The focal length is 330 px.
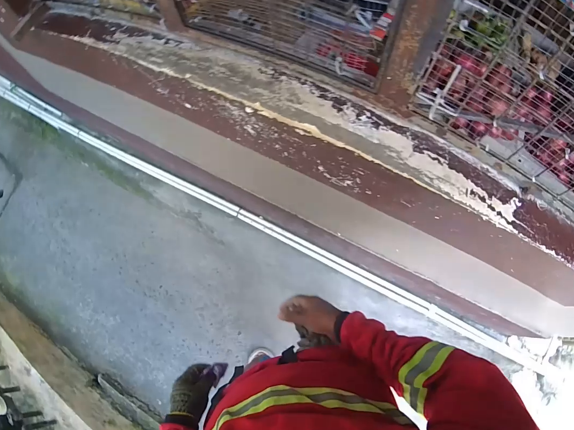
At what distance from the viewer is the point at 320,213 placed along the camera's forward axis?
1.032 meters

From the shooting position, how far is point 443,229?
1.799 feet

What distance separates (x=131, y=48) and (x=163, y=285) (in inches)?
46.48

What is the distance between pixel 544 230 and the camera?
16.29 inches

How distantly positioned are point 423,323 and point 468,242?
0.876 metres

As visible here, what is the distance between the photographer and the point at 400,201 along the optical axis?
21.35 inches

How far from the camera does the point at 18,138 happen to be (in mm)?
1739

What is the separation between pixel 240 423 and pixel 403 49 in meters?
0.492

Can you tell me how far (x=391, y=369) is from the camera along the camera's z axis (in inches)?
17.76

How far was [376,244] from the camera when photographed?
1017mm

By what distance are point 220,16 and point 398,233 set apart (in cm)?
77.2

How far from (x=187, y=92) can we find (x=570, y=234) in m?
0.728

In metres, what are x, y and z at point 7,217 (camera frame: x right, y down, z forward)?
(-1.816, 0.031, 1.596)

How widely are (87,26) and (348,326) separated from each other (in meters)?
0.817

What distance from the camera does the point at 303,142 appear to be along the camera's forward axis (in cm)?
52.2

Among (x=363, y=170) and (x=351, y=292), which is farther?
(x=351, y=292)

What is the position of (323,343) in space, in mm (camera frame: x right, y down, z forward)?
(70, 249, 610)

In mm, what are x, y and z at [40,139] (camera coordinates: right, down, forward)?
(-1599, -481, 1677)

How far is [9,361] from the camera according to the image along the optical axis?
1.123 meters
